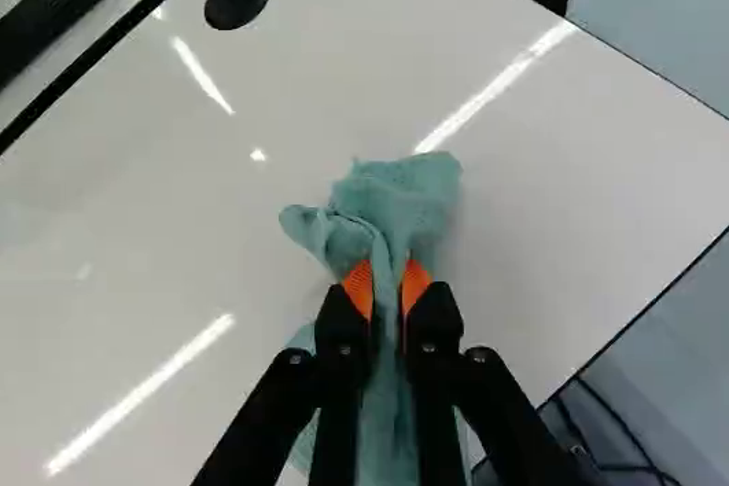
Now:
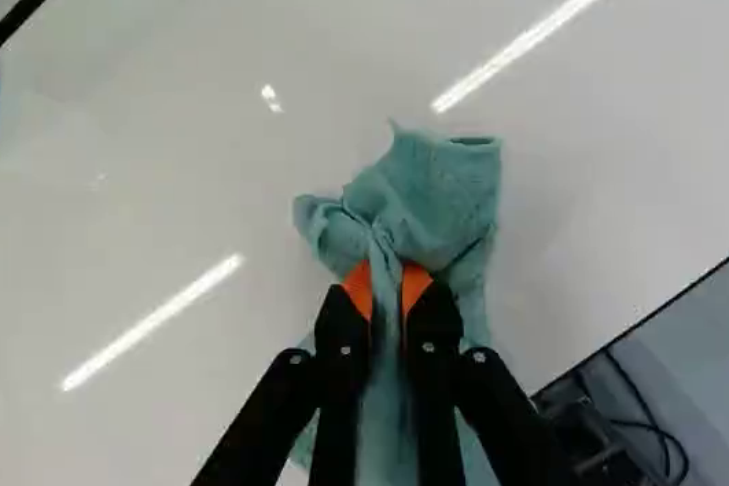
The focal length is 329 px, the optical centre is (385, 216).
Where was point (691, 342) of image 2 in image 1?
[676, 377]
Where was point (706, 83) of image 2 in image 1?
[578, 190]
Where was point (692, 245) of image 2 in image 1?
[578, 333]
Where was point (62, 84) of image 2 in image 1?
[45, 204]
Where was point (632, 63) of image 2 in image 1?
[517, 176]
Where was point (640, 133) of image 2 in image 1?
[528, 236]
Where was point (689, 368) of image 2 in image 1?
[678, 404]
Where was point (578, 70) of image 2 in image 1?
[476, 183]
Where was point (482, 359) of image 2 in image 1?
on the gripper
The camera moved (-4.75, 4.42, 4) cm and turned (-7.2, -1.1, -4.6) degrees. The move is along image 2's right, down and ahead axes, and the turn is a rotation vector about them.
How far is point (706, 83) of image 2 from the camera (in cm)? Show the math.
In image 1: (578, 190)
Lens distortion: too large to triangulate
Estimated depth ~ 19.8 cm
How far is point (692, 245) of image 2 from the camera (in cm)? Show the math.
In image 1: (578, 333)
Lens distortion: small
Corrected for the turn = (578, 333) rotated by (7.2, 1.1, 4.6) degrees = (571, 304)
Disparity in x = 571 - 692 = -121 px
Pixels from centre = 571 - 385 = 186 px
Depth = (focal length * move right - pixels from centre * move ahead) / disparity = (329 * (-4.75) - 186 * 4) / (-121) = (-1562.75 - 744) / (-121) = -2306.75 / (-121) = 19.1 cm
